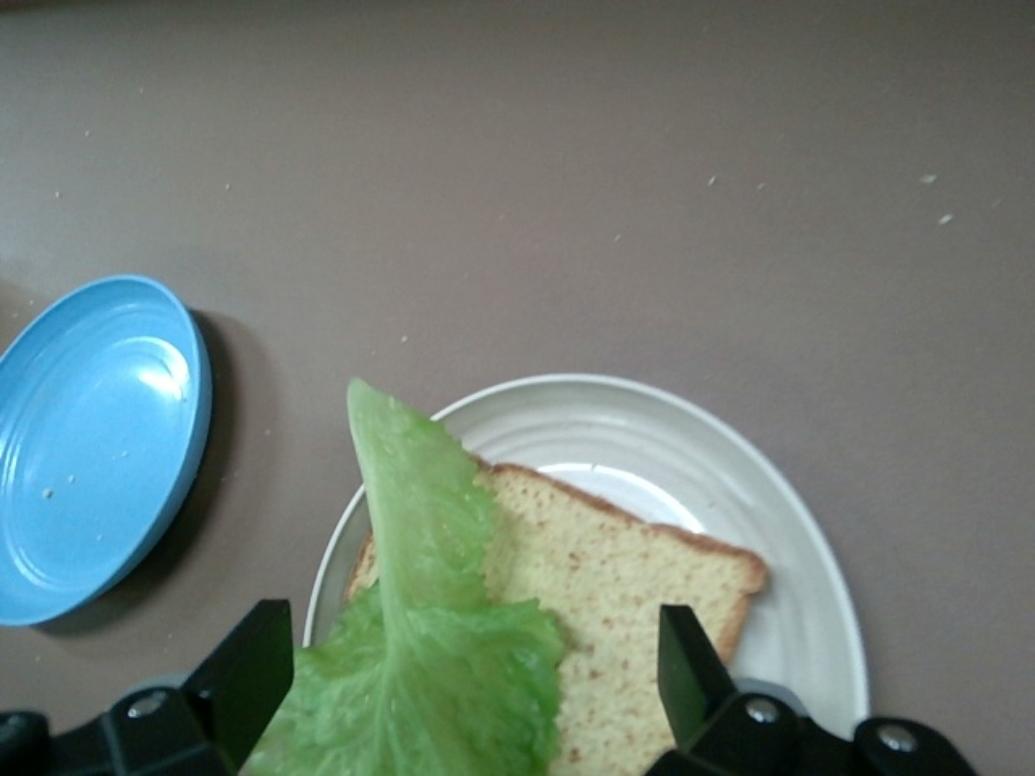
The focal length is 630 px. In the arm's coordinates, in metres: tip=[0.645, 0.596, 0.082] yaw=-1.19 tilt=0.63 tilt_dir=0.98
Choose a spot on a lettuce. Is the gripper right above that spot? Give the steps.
Lettuce: at (429, 679)
Spot straight below the gripper: (556, 624)
Error right in the image ≈ -0.033 m
Error up in the image ≈ -0.016 m
Image right, in the arm's axes = (cos(yaw), sin(yaw)) = (cos(-1.19), sin(-1.19)) = (0.372, -0.928)
Image up, in the arm's axes = (-sin(yaw), cos(yaw)) = (0.928, 0.372)
Move = error right * image right + error up * image up = -0.033 * (0.372, -0.928) + (-0.016) * (0.928, 0.372) = (-0.027, 0.025) m
Goal = tip + move = (0.645, 0.596) + (-0.027, 0.025) = (0.618, 0.621) m
Distance to move = sqrt((-0.027)^2 + 0.025^2) = 0.037 m
Lined up (within 0.02 m)? 0.037 >= 0.02, so no
